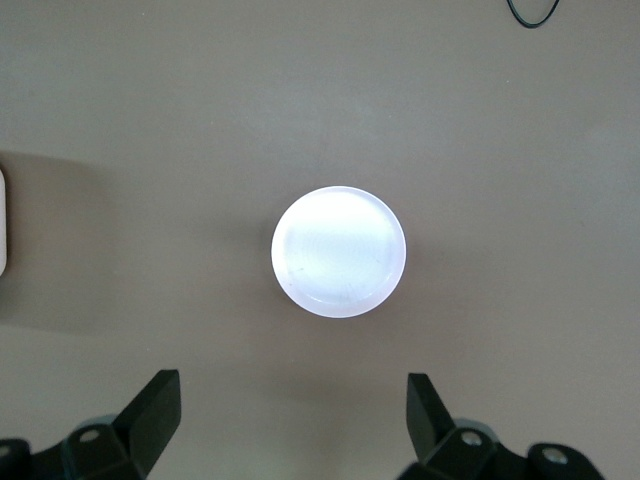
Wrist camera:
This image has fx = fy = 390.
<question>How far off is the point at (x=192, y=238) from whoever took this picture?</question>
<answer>About 55.3 centimetres</answer>
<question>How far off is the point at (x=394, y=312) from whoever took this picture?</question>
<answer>About 56.4 centimetres</answer>
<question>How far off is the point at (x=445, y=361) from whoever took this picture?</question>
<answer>About 57.5 centimetres</answer>
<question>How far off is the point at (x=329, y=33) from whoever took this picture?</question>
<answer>About 50.1 centimetres</answer>
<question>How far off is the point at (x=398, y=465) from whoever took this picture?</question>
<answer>About 60.7 centimetres</answer>
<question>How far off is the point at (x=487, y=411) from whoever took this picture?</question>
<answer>About 58.8 centimetres</answer>
